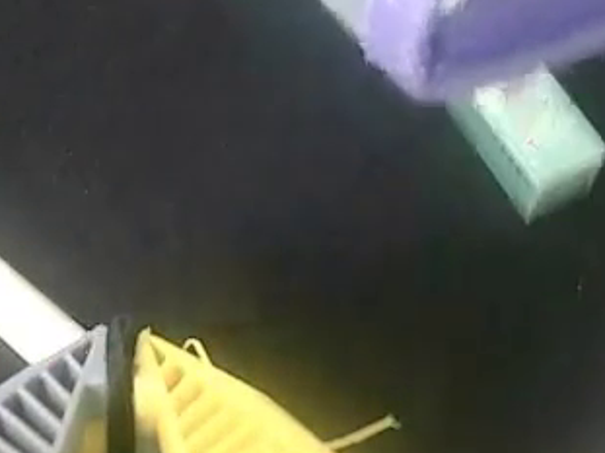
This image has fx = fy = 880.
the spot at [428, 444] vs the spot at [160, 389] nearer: spot at [160, 389]
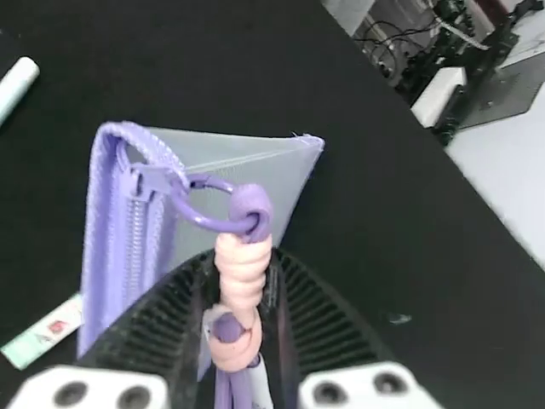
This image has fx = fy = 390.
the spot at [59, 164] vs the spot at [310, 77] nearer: spot at [59, 164]
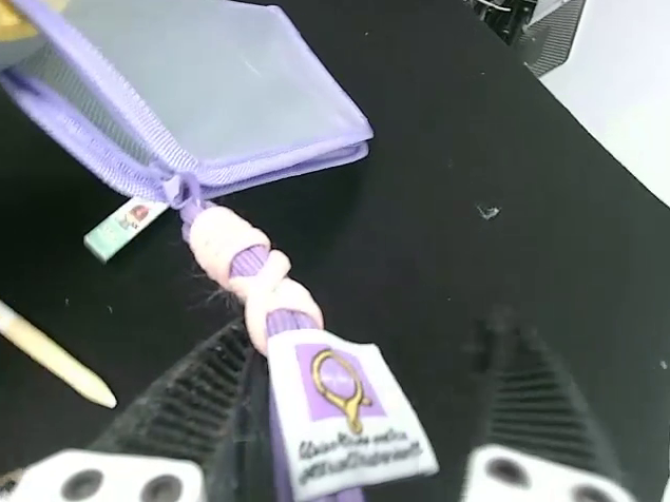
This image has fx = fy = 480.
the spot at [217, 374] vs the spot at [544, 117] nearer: spot at [217, 374]
